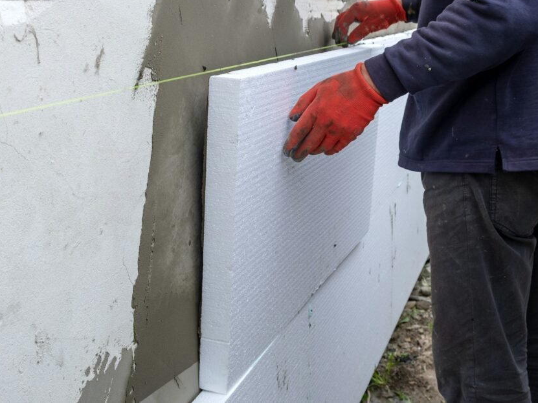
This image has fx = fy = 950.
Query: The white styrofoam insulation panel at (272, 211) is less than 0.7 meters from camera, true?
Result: No.
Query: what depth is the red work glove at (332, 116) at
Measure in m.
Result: Around 1.53 meters.
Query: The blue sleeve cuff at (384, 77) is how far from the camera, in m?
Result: 1.55 meters from the camera.
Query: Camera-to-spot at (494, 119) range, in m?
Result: About 1.61 meters from the camera.
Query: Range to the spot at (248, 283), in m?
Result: Somewhere near 1.52 meters.
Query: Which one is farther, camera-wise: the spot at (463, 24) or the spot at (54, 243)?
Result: The spot at (463, 24) is farther.
